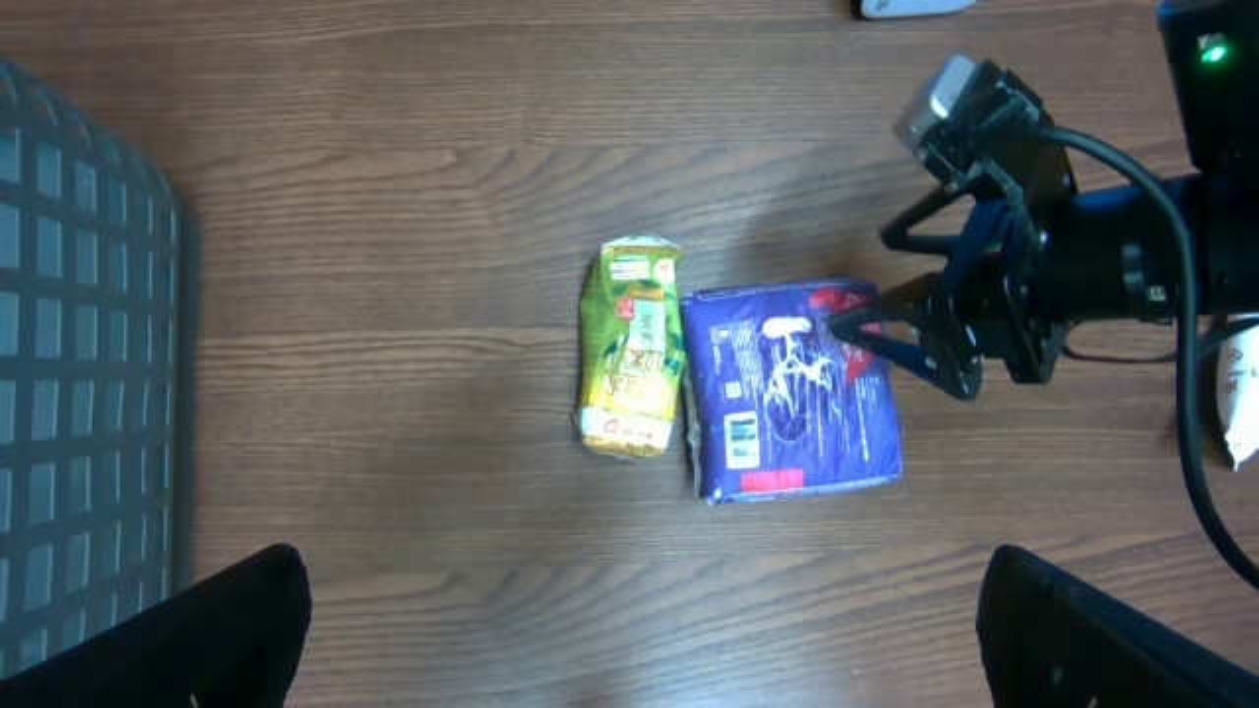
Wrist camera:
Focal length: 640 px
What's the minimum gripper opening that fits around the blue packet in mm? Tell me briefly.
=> The true width of the blue packet is 121 mm.
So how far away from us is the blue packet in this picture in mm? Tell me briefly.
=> The blue packet is at a depth of 377 mm.
